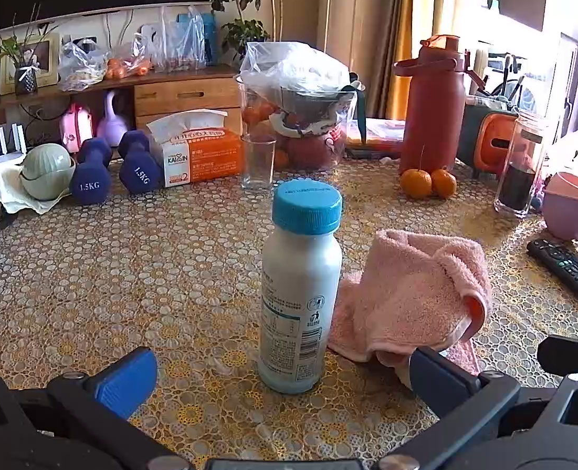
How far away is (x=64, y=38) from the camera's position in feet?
4.98

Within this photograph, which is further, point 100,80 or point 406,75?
point 100,80

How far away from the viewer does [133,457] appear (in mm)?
59

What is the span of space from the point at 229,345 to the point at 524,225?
51.2 cm

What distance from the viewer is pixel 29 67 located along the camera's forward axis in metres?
1.42

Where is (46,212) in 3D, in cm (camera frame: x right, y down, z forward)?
(-35.8, -3.8, 50.2)

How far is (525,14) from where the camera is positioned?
1834mm

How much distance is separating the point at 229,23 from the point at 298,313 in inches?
74.27

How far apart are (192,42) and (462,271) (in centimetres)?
176.7

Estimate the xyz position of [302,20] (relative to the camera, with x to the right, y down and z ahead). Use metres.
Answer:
(0.069, -1.086, 1.784)

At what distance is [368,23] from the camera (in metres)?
1.63

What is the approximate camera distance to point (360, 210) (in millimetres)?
558

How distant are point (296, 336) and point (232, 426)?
8.4 cm

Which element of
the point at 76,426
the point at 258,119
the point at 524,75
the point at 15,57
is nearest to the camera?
the point at 76,426

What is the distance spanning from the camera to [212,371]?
29.8cm

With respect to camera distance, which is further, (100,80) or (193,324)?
(100,80)

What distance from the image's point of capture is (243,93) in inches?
25.12

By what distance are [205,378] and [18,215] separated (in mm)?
421

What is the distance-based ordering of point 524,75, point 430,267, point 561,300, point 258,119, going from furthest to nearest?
1. point 524,75
2. point 258,119
3. point 561,300
4. point 430,267

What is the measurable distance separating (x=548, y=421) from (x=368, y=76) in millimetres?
1907

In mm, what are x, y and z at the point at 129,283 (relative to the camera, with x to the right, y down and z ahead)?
(-166, 49, 384)

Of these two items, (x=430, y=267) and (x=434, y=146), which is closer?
(x=430, y=267)

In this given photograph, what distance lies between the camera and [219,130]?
23.96 inches
